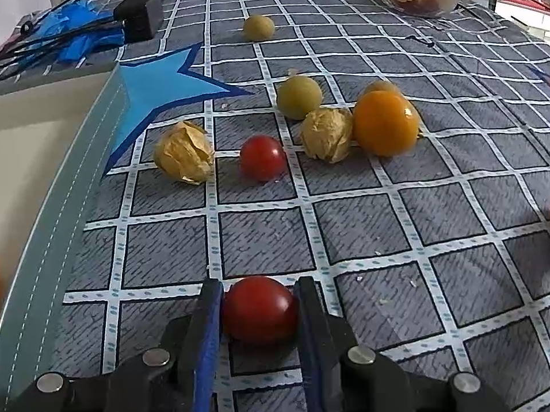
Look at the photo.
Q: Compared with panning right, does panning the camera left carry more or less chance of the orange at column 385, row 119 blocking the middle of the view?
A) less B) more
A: A
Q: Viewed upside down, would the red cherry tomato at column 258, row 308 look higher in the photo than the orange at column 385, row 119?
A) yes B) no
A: A
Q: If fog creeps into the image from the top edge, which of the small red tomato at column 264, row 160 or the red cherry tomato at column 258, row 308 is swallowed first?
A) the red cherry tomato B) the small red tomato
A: B
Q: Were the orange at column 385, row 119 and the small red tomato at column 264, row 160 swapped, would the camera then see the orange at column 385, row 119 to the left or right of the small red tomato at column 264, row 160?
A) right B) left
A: B
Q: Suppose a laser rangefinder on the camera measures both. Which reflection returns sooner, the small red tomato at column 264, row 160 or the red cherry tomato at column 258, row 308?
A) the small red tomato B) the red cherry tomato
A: B
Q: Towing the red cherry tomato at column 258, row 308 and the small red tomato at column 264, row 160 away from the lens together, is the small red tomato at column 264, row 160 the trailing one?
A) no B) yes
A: A
